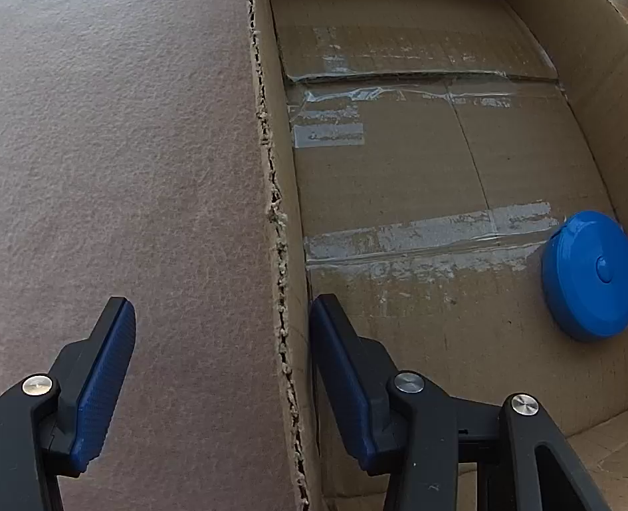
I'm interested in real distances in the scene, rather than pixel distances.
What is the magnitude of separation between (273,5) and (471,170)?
0.128 meters

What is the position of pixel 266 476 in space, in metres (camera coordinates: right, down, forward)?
(-0.011, 0.071, 0.117)

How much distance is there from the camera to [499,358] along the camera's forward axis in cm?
13.3

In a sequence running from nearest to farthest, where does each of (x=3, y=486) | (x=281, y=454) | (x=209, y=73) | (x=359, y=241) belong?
(x=3, y=486), (x=281, y=454), (x=359, y=241), (x=209, y=73)

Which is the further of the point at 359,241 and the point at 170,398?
the point at 359,241

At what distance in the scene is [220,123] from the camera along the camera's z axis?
6.33 inches

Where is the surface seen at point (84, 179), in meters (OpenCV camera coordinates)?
(-0.092, -0.030, 0.145)

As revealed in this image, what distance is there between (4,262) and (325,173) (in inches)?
5.24

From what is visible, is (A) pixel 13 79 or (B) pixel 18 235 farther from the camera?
(A) pixel 13 79

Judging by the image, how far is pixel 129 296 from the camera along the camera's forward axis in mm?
132

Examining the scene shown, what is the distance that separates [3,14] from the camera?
18.0 cm

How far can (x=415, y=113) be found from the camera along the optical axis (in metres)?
0.167

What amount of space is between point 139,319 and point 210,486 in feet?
0.203

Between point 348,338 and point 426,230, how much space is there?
0.214 ft

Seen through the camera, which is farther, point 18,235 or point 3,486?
point 18,235

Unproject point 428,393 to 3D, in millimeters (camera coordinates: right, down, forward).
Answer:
(26, 30, 83)

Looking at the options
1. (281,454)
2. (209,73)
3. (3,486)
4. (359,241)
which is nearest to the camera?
(3,486)

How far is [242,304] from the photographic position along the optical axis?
13.6cm

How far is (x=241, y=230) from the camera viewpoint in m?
0.145

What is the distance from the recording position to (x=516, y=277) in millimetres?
145

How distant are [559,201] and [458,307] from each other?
0.246 ft

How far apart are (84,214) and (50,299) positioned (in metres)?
0.036

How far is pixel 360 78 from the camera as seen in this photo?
0.559 ft
